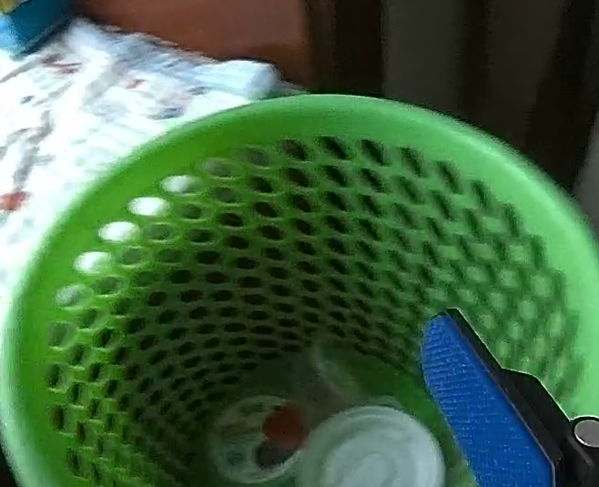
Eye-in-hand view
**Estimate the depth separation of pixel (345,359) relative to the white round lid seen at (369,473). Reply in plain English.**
About 8.5 centimetres further away.

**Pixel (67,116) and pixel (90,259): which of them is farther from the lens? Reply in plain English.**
I think pixel (67,116).

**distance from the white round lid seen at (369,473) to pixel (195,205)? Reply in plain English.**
It comes to 21.4 centimetres.

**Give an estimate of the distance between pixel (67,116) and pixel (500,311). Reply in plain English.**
They're about 34.9 centimetres apart.

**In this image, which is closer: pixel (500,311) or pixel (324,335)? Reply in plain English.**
Pixel (500,311) sits closer.

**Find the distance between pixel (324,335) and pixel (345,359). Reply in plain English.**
It's about 2.8 centimetres.

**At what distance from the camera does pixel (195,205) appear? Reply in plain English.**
Looks like 32.7 centimetres.

